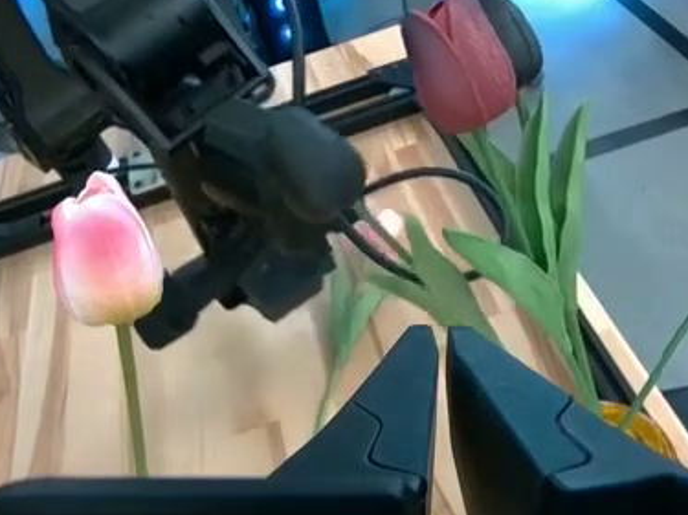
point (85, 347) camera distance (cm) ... 56.6
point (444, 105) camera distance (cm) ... 19.8
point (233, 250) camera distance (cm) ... 39.3
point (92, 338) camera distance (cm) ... 57.1
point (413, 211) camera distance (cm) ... 57.5
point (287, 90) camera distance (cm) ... 75.3
